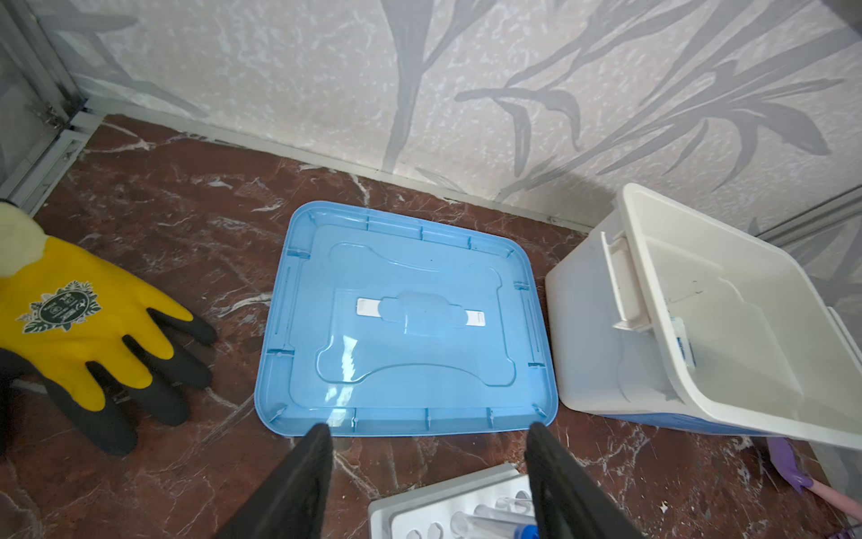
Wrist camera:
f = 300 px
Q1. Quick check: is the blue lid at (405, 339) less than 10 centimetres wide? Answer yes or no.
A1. no

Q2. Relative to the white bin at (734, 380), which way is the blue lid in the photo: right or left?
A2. left

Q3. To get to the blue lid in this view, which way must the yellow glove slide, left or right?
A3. right

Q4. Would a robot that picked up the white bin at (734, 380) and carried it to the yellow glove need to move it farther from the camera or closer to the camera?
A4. closer

